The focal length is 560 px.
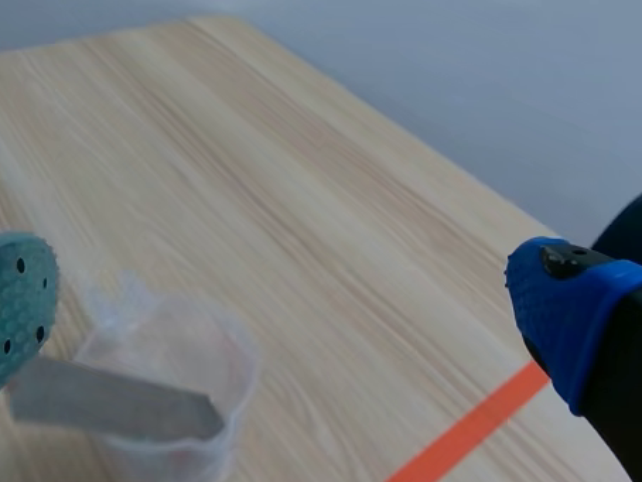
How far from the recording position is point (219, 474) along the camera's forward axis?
0.315 m

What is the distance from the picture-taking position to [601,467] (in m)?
0.358

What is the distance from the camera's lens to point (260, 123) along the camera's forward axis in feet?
2.056

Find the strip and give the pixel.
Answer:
(116, 400)

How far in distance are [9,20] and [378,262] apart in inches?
24.34

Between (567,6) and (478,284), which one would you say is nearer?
(478,284)

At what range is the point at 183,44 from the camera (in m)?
0.749

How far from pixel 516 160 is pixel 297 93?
502mm

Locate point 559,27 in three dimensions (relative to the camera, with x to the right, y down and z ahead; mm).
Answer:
(363, -325, 829)

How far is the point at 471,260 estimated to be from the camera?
19.43 inches

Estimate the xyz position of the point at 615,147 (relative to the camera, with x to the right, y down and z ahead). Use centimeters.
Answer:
(51.4, -16.3, 94.5)

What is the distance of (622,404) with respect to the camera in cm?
8.4

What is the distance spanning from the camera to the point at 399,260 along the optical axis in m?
0.486

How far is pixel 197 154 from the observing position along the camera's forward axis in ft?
1.875

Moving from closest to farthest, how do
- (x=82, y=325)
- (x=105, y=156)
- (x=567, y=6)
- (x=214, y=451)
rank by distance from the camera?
(x=214, y=451), (x=82, y=325), (x=105, y=156), (x=567, y=6)

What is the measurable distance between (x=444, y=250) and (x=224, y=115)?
299mm

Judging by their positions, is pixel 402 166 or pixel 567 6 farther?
pixel 567 6

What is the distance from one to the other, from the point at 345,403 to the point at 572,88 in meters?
0.739
